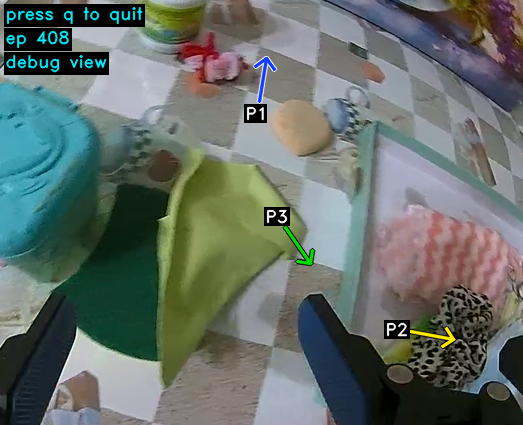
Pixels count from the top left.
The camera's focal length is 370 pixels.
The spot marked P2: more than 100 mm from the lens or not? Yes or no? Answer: Yes
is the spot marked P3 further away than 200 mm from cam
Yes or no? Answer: Yes
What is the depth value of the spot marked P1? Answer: 337 mm
